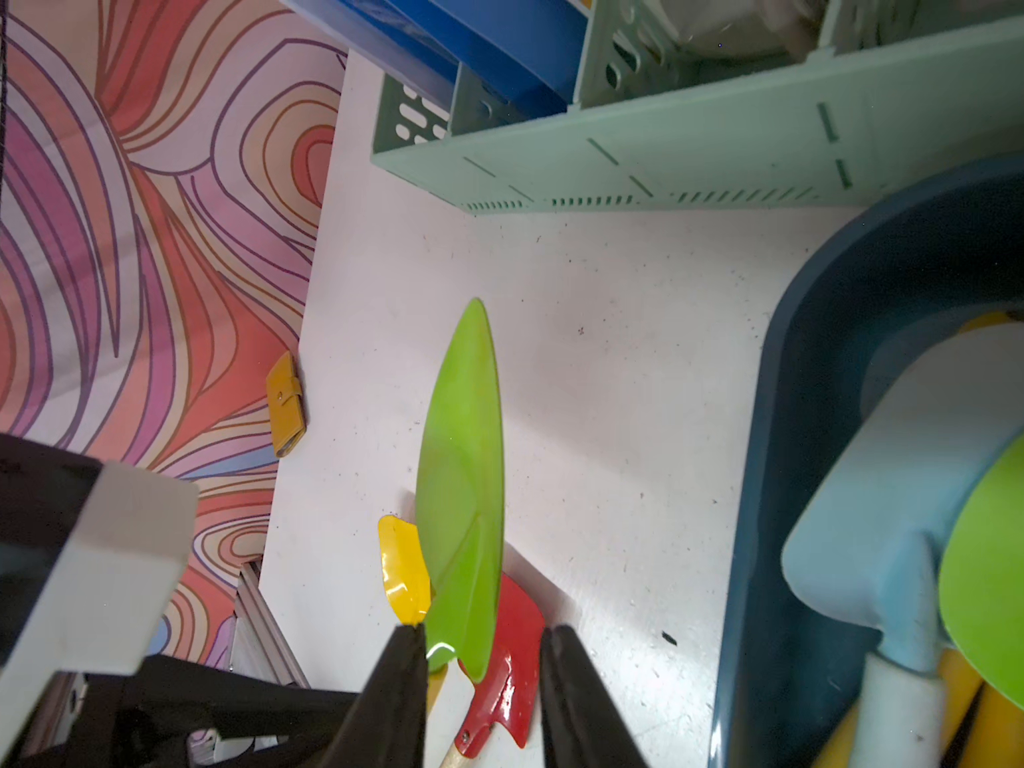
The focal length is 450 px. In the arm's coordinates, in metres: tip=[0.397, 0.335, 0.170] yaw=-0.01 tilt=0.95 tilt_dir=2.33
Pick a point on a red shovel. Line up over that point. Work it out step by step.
Red shovel: pixel (502, 704)
Spot straight below the gripper: (728, 560)
Offset right in the picture: about -0.140 m
Offset up in the picture: about -0.099 m
Picture right, in the arm's axes = (cos(yaw), sin(yaw)) = (cos(-0.01), sin(-0.01)) = (1.000, -0.010)
Picture up, in the arm's axes = (-sin(yaw), cos(yaw)) = (0.010, 1.000)
Move = offset right * picture right + offset up * picture up = -0.140 * (1.000, -0.010) + (-0.099) * (0.010, 1.000) = (-0.141, -0.098) m
Target = tip + move = (0.397, 0.335) + (-0.141, -0.098) = (0.256, 0.237) m
Length of the move = sqrt((-0.141)^2 + (-0.098)^2) = 0.172 m
Lined up already (within 0.02 m)? 0.172 >= 0.02, so no
